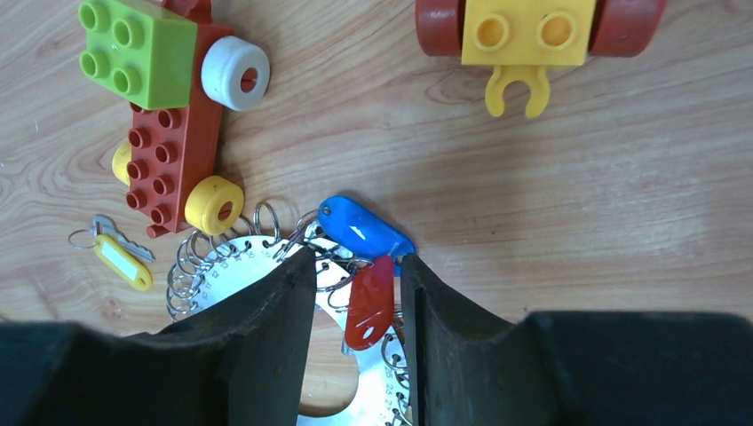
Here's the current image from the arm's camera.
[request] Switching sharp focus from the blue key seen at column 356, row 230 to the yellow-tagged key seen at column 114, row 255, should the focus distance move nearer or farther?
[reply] Farther.
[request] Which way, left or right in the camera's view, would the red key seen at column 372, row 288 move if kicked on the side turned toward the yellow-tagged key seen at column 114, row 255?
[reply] Right.
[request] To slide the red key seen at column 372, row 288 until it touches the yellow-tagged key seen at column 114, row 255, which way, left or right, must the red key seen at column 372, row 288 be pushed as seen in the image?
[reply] Left.
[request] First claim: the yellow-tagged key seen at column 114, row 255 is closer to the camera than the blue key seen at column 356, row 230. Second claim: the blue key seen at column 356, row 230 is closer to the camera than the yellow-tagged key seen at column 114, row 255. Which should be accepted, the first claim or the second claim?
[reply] The second claim.
